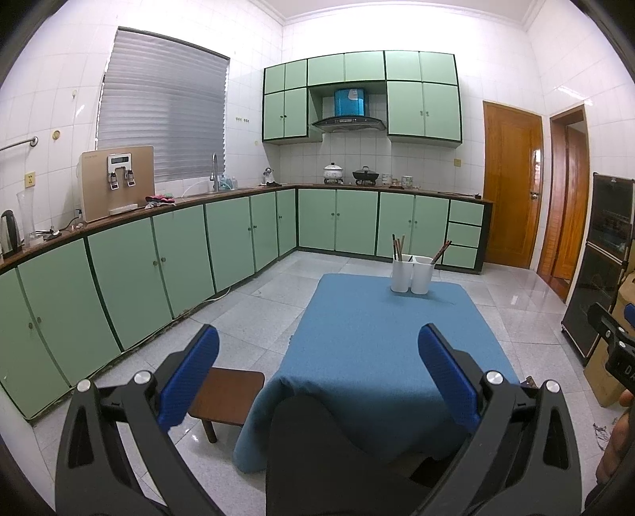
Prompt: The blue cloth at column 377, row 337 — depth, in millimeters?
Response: About 608 mm.

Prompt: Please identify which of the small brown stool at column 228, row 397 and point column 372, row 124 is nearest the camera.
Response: The small brown stool at column 228, row 397.

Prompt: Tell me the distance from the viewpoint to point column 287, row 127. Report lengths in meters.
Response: About 2.606 m.

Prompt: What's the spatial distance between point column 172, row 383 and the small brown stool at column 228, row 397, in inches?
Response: About 31.3 in.

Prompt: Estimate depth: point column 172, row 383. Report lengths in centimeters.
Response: About 7.0 cm.

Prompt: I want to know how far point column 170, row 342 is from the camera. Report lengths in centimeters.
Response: About 122.4 cm.

